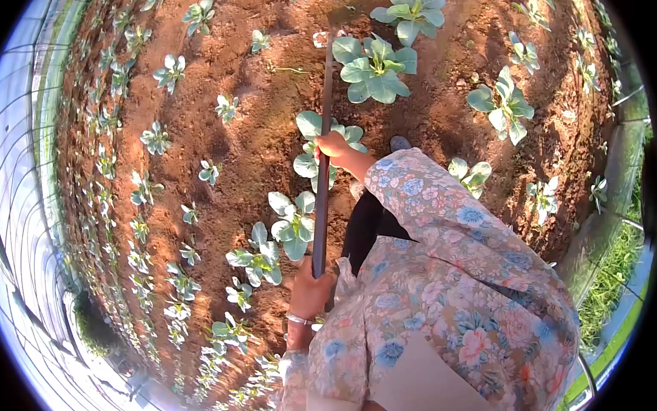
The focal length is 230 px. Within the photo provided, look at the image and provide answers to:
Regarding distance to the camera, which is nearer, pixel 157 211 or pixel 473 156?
pixel 473 156

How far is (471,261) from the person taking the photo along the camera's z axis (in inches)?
7.67

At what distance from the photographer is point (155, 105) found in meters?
1.224

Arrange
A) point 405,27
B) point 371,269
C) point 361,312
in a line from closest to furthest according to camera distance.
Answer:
point 361,312 → point 371,269 → point 405,27

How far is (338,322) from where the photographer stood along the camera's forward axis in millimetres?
282

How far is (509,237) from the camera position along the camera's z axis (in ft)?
0.599

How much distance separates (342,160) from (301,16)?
101.5cm

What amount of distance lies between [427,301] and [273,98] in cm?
121.5

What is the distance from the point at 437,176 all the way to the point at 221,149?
1.281 metres

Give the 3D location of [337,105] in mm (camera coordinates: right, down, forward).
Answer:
(48, -503, 1056)

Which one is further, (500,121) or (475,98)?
(475,98)

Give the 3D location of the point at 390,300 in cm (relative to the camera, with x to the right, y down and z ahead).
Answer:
(7.7, 11.8, 25.2)

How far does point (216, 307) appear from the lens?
1.764 m

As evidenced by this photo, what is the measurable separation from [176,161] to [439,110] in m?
1.764

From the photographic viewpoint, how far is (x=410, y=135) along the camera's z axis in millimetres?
1105

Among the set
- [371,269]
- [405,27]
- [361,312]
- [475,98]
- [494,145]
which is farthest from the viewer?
[494,145]

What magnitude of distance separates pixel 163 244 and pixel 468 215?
7.247ft

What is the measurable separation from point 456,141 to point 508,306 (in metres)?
1.115

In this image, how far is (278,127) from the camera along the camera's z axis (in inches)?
47.86

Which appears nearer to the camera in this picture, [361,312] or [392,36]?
[361,312]

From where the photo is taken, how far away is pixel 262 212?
1388 millimetres

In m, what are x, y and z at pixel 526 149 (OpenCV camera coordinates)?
(1.191, -0.310, 0.912)

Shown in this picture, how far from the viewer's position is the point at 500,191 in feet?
3.474
